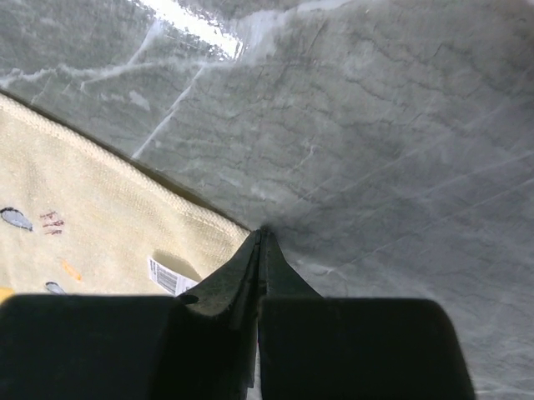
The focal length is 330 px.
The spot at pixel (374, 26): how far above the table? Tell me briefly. Its height is 0.000 m.
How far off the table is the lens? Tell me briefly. The camera is at 0.104 m.
